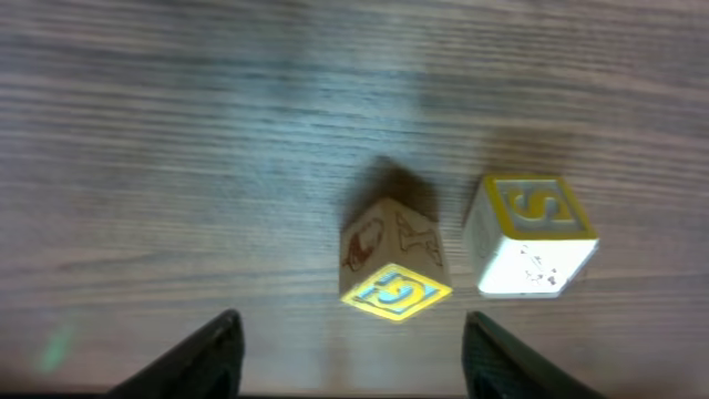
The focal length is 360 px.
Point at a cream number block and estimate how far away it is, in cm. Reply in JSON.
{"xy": [530, 238], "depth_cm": 10.8}
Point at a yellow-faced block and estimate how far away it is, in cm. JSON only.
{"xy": [394, 280], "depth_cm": 12.0}
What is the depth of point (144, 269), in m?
0.168
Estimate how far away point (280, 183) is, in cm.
12.9
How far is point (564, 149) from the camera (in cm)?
11.9
